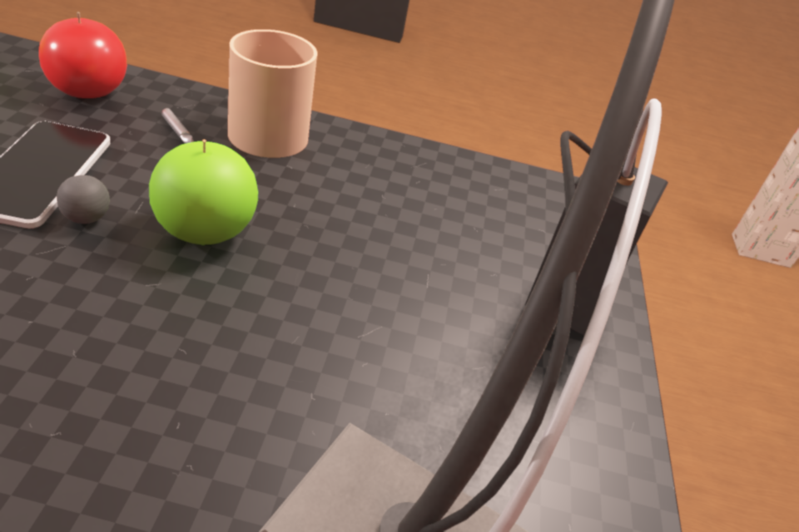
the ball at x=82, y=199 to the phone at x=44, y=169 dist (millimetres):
84
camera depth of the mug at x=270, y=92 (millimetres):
628
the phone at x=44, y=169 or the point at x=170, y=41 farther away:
point at x=170, y=41
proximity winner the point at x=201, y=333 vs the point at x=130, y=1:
point at x=201, y=333
